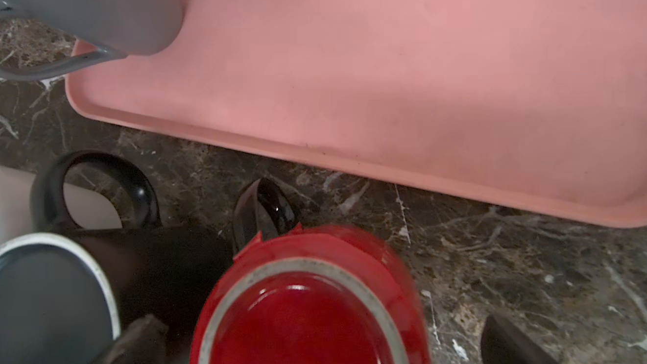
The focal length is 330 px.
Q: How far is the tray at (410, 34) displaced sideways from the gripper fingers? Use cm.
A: To line the gripper up with the tray at (410, 34), it needs to move 5.5 cm to the right.
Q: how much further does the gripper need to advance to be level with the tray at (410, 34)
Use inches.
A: The axial distance from the jaws to the tray at (410, 34) is 5.9 in.
